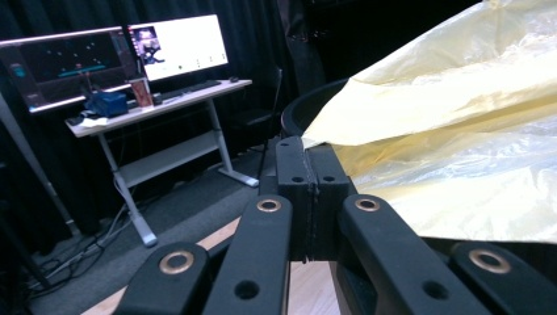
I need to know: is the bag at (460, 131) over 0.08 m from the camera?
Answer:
Yes.
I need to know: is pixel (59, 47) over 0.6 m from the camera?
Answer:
Yes.
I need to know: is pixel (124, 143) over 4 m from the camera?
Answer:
No.
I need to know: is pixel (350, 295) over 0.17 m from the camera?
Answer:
No.
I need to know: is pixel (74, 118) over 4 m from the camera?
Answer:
No.
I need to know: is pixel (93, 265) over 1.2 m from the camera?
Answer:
Yes.
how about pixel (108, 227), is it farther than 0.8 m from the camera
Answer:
Yes.
